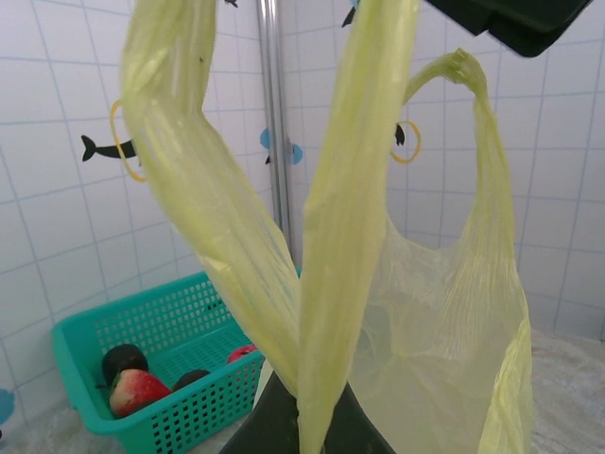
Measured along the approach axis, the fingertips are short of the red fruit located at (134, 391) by 23.7 cm.
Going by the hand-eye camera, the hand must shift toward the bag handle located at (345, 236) up.
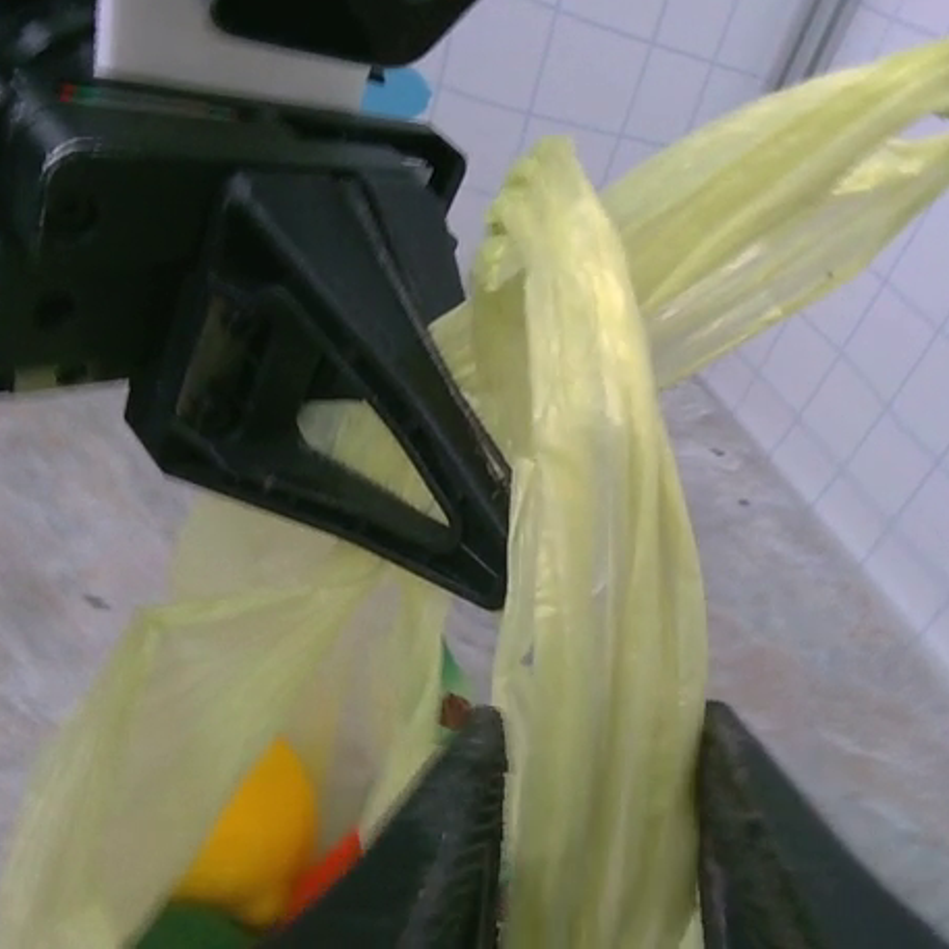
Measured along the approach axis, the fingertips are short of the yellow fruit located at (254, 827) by 14.2 cm.
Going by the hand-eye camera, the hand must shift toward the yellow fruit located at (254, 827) down.
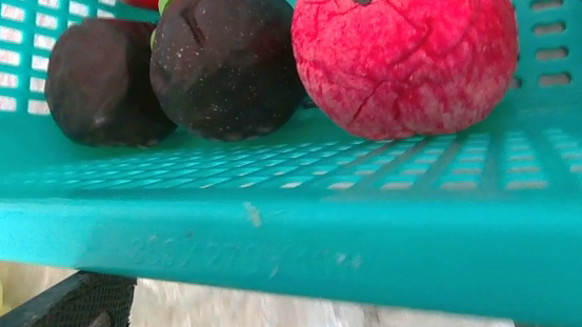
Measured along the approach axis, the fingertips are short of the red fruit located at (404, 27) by 3.7 cm.
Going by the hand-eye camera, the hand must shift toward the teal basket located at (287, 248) up.
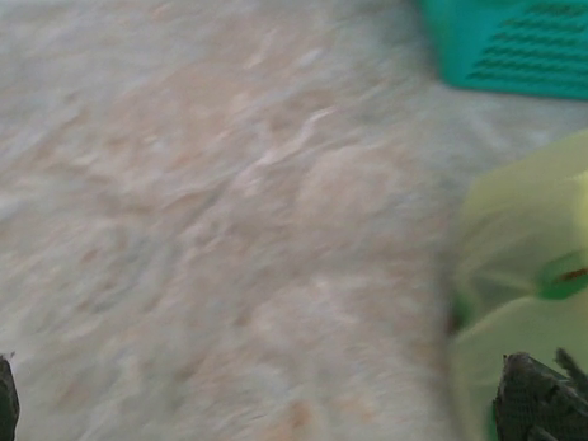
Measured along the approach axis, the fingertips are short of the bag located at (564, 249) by 10.8 cm.
